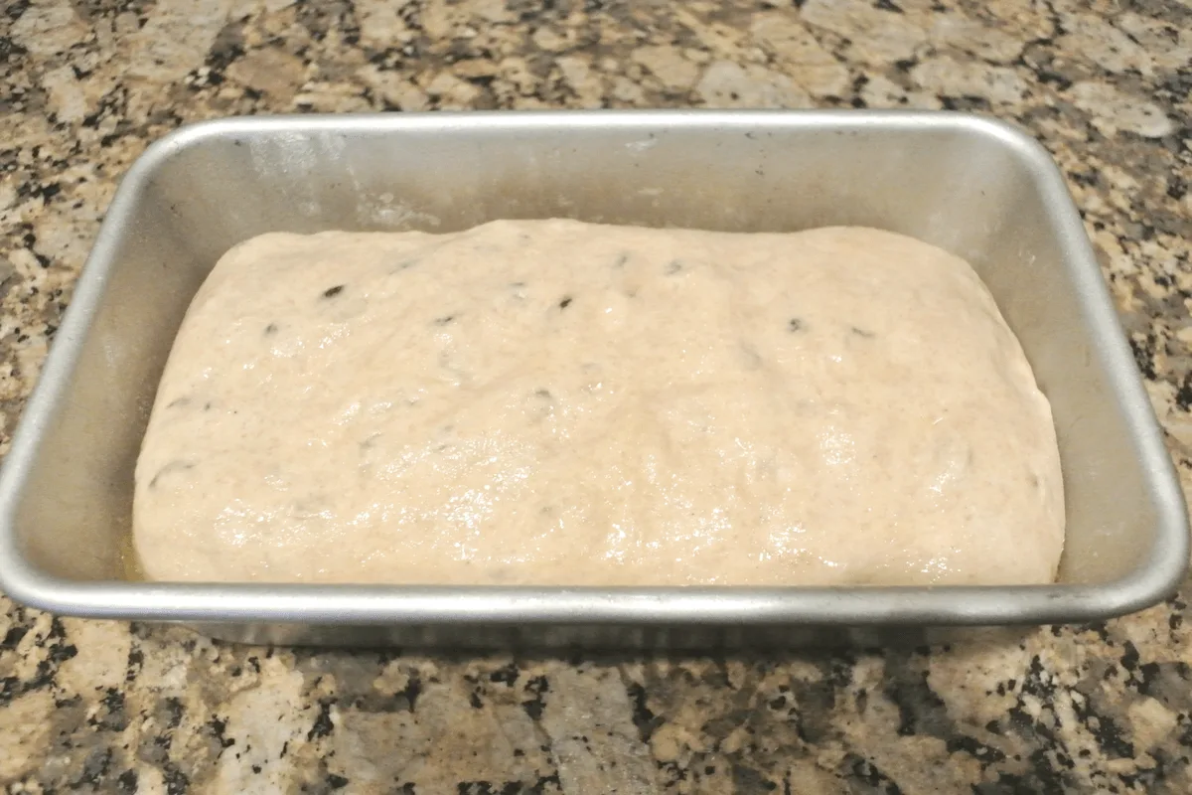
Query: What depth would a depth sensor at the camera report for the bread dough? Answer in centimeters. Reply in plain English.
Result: The bread dough sits 25.8 centimetres from the camera.
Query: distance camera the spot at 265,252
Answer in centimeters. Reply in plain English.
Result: In camera coordinates, the spot at 265,252 has a depth of 29.4 centimetres.
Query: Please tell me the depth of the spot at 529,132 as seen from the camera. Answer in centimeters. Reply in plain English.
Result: The distance from the camera to the spot at 529,132 comes out to 28.8 centimetres.
